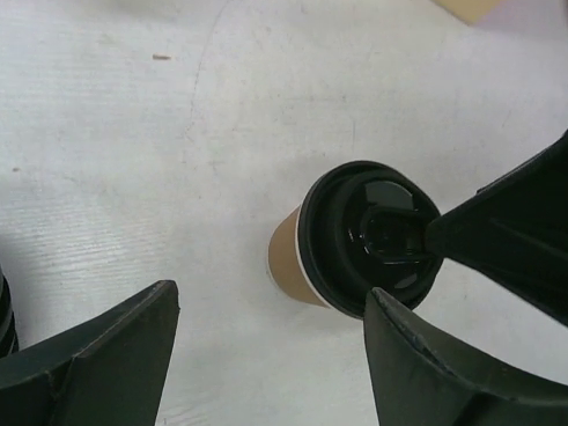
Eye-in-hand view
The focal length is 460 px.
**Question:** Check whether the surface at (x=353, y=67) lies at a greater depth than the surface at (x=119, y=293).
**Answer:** yes

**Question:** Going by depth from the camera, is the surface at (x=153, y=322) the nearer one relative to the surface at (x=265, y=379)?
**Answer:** yes

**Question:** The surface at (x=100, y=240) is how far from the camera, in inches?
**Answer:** 11.4

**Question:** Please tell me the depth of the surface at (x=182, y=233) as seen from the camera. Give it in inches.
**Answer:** 12.2

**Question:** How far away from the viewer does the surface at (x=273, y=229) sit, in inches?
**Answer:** 13.2

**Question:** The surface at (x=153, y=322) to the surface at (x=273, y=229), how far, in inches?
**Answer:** 8.5

